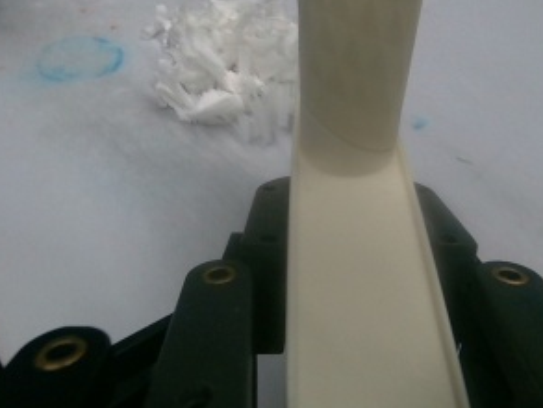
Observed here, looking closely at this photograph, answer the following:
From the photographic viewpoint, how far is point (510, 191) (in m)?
0.21

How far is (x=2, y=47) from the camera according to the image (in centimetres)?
25.7

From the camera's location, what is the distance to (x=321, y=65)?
0.282 ft

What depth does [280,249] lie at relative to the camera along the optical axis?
0.08m

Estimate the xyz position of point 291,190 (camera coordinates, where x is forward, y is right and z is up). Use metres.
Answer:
(0.093, 0.005, 0.003)

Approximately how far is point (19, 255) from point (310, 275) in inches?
5.99

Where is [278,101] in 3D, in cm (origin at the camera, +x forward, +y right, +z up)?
(22.7, 0.5, 5.8)

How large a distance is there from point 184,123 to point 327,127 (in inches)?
5.74

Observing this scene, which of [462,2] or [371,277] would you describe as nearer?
[371,277]

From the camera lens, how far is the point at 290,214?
0.09 meters

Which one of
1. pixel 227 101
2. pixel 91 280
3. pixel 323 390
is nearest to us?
pixel 323 390

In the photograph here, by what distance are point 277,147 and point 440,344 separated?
0.17m

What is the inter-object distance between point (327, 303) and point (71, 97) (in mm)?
217

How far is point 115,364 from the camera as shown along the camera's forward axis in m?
0.07

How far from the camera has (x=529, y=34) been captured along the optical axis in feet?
0.99

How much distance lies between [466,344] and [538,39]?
32.7cm

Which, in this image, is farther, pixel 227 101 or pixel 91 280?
pixel 227 101

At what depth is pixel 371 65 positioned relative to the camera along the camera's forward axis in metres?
0.08

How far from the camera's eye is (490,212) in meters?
0.20

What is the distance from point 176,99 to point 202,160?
43mm

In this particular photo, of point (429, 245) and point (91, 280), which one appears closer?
point (429, 245)

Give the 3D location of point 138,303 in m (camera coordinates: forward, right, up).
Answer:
(0.168, -0.053, -0.040)

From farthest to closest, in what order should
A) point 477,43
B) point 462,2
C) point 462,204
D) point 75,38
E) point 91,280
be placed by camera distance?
point 462,2
point 477,43
point 75,38
point 462,204
point 91,280
